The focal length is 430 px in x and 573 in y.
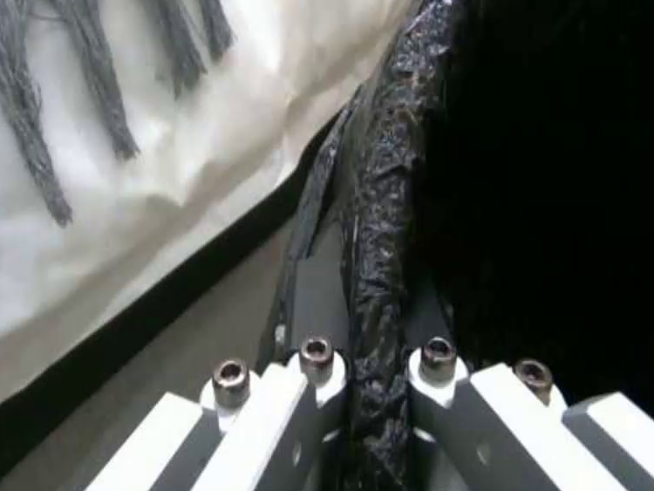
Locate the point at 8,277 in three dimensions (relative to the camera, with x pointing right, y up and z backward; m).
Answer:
(-0.194, -0.015, -0.253)

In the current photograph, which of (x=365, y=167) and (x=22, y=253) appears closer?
(x=365, y=167)

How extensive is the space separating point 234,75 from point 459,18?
25.2cm

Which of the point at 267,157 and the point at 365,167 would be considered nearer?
the point at 365,167

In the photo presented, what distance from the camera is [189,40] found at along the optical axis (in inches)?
12.04

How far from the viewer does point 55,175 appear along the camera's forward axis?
257mm

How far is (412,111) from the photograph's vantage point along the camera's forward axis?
0.10 m

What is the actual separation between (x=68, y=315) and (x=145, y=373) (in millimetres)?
168

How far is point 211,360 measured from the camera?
512mm

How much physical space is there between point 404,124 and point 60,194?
9.51 inches

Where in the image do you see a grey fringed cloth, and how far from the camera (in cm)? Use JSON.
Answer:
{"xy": [6, 57], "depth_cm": 23.6}

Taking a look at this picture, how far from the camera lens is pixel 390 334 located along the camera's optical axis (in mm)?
92

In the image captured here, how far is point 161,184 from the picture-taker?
0.31 metres

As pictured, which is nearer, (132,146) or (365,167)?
(365,167)

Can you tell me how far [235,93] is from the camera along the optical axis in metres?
0.34

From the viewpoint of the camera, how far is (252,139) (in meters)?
0.36

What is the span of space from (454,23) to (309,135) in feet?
1.13

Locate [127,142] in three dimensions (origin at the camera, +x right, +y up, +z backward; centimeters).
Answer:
(-13.4, 5.2, -28.4)
